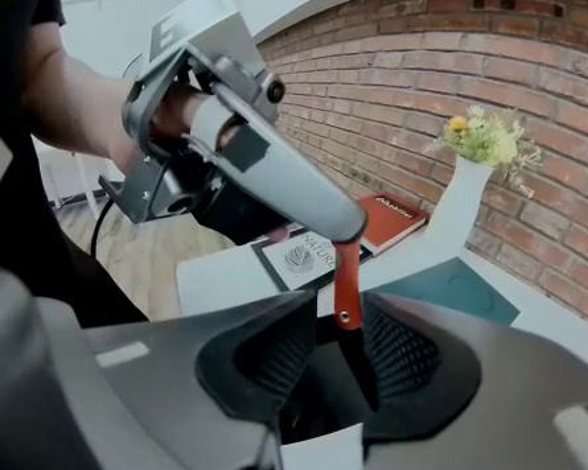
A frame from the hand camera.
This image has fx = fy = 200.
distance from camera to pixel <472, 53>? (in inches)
About 8.6 in

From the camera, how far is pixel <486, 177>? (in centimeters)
About 24.7 cm

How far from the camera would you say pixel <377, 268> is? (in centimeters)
About 38.1 cm

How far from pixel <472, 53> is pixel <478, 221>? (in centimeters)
About 42.6 cm

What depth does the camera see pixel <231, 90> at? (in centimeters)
About 8.7 cm

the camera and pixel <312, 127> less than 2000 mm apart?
Yes

